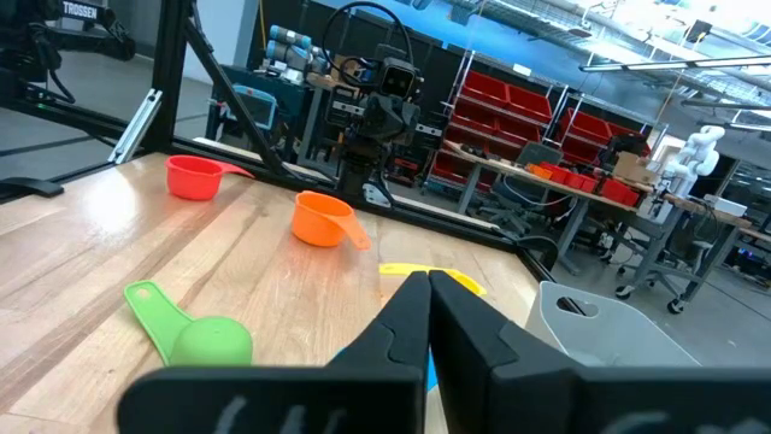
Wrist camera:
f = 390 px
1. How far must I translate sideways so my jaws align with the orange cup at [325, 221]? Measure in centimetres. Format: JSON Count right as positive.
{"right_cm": -9.3}
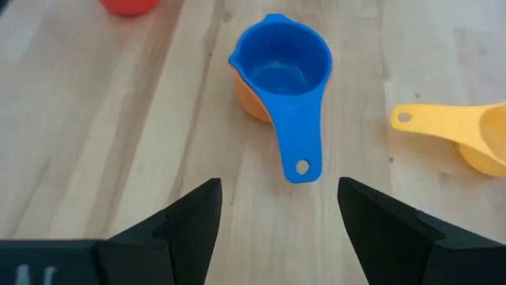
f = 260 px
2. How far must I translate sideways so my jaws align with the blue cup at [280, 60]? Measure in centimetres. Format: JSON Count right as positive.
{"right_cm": 1.5}
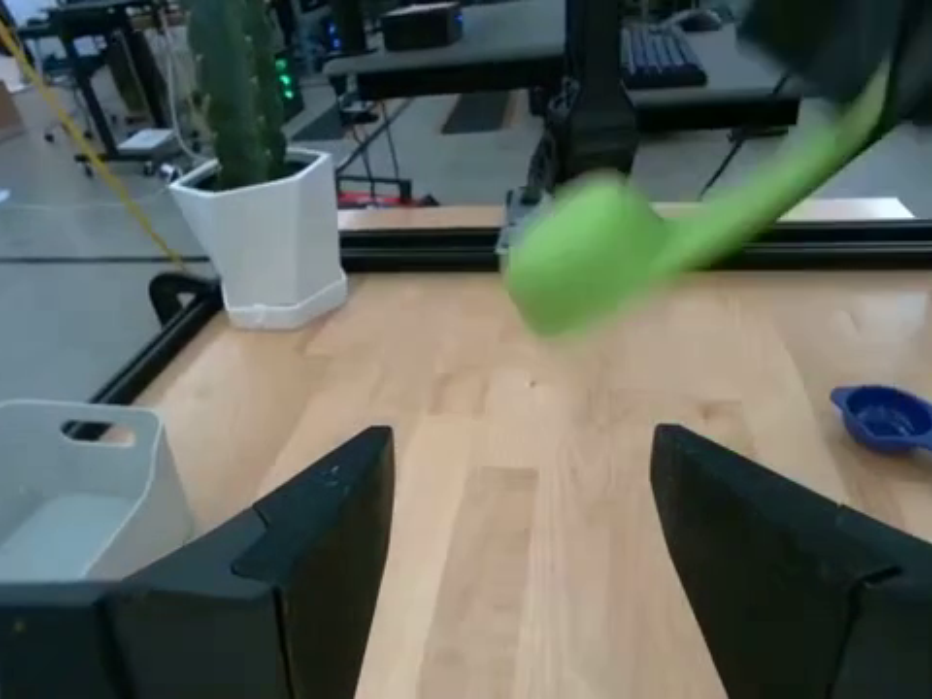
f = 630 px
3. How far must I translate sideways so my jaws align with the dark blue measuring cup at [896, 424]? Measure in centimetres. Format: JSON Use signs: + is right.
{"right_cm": 26.2}
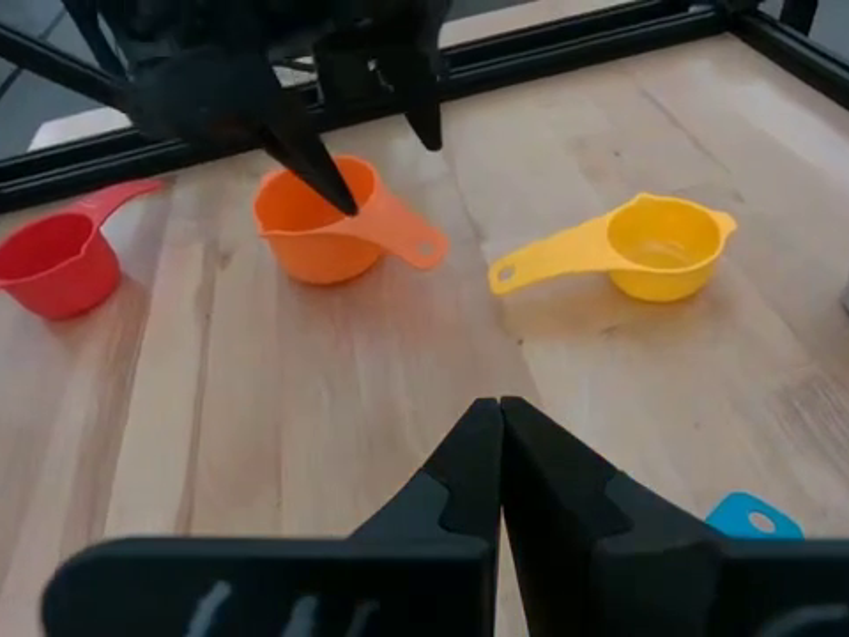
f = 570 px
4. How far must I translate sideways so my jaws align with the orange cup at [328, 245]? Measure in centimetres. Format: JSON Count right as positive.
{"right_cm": -7.9}
